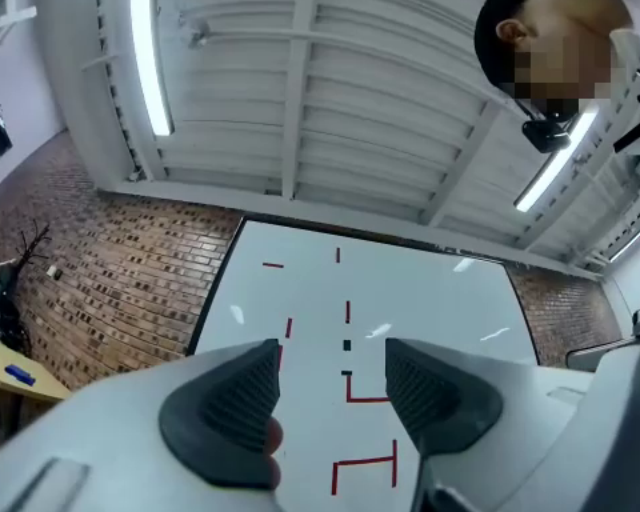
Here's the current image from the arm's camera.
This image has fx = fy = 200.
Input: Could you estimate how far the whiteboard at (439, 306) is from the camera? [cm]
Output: It's roughly 60 cm from the lens.
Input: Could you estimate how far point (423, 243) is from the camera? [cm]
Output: It's roughly 180 cm from the lens.
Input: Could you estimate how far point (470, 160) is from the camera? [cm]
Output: It's roughly 135 cm from the lens.
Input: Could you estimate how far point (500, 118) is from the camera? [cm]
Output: It's roughly 100 cm from the lens.
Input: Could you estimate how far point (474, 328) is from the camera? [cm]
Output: It's roughly 56 cm from the lens.
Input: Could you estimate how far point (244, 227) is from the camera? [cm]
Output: It's roughly 67 cm from the lens.
